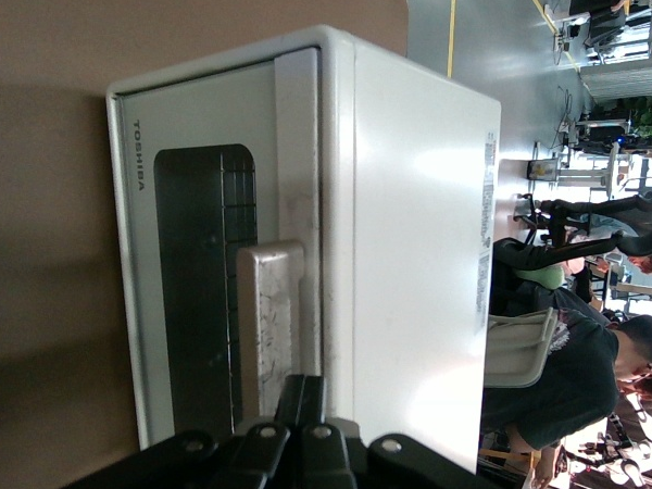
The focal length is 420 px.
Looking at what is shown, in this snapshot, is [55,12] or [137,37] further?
[137,37]

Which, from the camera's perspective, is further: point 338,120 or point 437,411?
point 437,411

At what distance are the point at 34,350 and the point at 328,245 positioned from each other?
224 mm

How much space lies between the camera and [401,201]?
0.653ft

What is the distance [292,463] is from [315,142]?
0.362 ft

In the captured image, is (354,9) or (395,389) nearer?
(395,389)

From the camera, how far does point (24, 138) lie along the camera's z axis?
0.841 feet

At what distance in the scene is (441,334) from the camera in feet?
0.838

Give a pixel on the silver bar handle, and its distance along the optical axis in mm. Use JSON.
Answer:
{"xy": [270, 314], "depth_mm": 160}

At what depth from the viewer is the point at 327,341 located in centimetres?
17.2

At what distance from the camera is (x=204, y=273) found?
25.4cm

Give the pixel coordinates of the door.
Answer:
(203, 281)

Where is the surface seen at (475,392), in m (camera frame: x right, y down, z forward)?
(0.118, 0.117, 0.324)

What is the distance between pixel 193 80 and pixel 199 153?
3.6 cm

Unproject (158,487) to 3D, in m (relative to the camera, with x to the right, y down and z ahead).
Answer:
(-0.037, 0.053, 0.091)

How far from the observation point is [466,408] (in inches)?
12.24

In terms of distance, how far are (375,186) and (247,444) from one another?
0.115 metres

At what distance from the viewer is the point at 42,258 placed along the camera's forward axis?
10.58 inches

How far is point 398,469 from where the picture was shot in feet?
0.302
